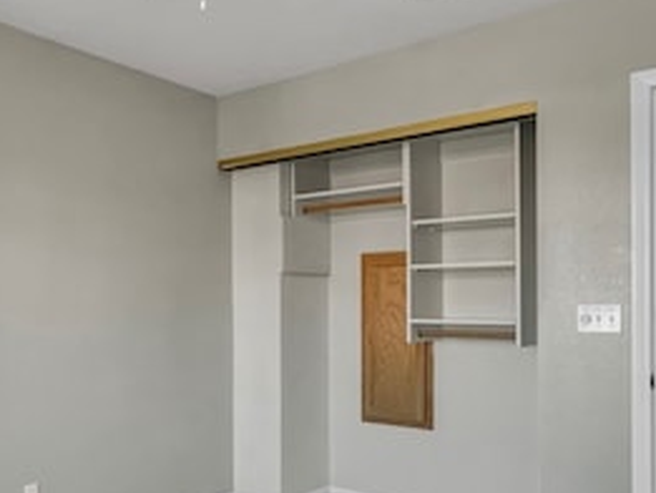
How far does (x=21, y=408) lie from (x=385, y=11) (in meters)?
2.50

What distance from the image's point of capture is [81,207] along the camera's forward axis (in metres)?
3.52

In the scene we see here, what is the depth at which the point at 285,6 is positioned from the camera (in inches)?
128

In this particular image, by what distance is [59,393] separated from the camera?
3.30 m

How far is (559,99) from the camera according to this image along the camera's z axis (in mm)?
3377

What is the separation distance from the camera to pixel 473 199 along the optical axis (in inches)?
164

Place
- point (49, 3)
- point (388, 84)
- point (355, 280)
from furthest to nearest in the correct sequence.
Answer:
point (355, 280), point (388, 84), point (49, 3)

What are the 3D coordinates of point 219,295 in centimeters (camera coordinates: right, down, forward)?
(-71, 32, 440)

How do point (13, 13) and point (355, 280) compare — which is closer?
point (13, 13)

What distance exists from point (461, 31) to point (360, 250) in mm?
1496

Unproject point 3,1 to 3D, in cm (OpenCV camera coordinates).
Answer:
(-142, -106, 298)

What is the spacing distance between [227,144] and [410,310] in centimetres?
155

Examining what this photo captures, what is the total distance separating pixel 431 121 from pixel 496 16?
534mm

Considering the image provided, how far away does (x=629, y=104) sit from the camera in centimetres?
321

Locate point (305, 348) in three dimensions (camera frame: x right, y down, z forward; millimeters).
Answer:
(-172, 664, 4493)

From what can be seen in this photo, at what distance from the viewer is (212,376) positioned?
4285mm

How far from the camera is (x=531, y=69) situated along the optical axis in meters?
3.45

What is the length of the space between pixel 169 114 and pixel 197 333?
1315 mm

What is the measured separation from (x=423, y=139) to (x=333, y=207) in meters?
0.85

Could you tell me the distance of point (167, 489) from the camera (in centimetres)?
387

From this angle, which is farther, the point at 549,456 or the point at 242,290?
the point at 242,290

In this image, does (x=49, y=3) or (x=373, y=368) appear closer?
(x=49, y=3)

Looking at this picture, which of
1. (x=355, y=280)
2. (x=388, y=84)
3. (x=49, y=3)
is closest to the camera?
(x=49, y=3)
